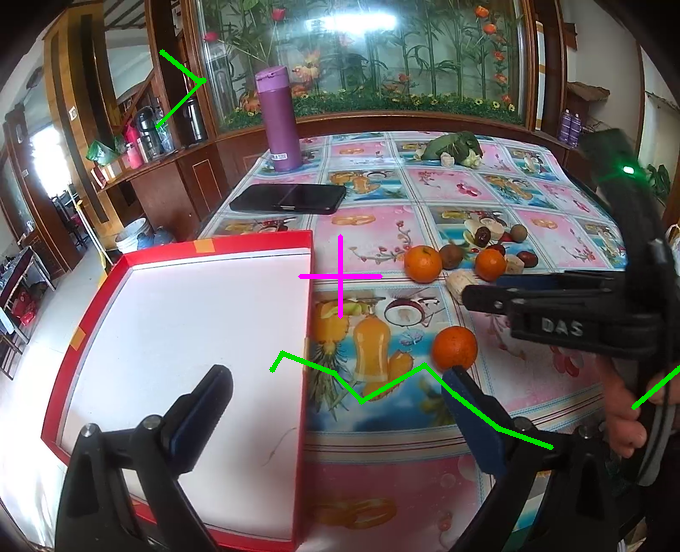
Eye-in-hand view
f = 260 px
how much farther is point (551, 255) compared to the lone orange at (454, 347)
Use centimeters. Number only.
9
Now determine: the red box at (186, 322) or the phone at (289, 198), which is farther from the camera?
phone
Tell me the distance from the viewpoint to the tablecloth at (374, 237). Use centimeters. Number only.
29
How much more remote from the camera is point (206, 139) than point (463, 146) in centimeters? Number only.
78
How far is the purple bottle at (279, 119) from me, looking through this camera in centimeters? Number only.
41
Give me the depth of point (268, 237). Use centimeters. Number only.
26
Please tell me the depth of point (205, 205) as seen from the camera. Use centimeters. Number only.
136
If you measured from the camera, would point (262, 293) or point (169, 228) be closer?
point (262, 293)
